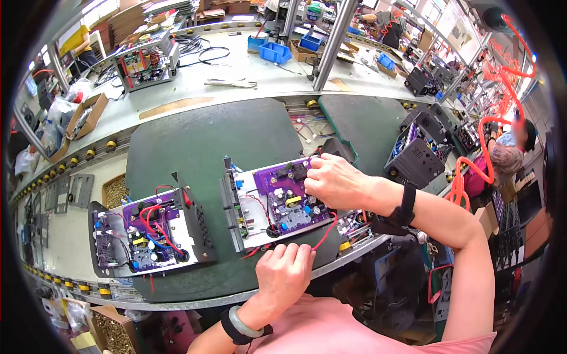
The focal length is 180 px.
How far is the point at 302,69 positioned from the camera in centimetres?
79.9

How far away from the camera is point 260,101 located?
63.8 cm

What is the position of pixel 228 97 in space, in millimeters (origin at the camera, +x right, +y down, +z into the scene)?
(-198, -285, 627)

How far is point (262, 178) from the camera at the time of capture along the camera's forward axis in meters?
0.347

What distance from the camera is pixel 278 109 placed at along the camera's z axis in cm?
62.4

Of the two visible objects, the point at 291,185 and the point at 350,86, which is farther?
the point at 350,86

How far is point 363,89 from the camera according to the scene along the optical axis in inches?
32.61

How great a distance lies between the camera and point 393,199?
0.734 ft

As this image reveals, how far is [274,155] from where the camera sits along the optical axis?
1.762ft

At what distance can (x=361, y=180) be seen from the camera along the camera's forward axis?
25.9 cm

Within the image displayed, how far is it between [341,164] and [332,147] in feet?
0.292

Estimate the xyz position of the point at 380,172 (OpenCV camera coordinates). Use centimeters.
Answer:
(33.9, 0.1, 55.4)

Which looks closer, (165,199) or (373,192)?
(373,192)

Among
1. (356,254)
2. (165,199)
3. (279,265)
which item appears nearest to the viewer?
(279,265)

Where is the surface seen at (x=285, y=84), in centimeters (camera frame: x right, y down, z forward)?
(1.9, -37.7, 71.4)

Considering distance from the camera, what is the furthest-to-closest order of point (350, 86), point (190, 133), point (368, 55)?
point (368, 55)
point (350, 86)
point (190, 133)

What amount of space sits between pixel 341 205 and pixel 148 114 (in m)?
0.718

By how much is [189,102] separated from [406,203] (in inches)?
28.46

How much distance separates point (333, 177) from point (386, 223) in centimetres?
12.3

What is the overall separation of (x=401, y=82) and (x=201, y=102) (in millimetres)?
1427

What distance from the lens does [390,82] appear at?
1013 millimetres

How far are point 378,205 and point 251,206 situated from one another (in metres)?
0.227

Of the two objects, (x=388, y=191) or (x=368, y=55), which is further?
(x=368, y=55)
